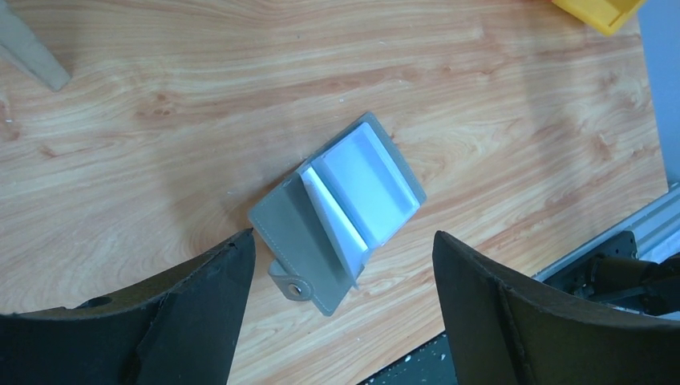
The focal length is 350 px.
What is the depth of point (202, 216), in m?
0.261
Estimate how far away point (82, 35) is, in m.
0.230
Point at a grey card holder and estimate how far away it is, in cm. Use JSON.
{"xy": [324, 224], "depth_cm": 27.6}
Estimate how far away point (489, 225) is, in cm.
38.9
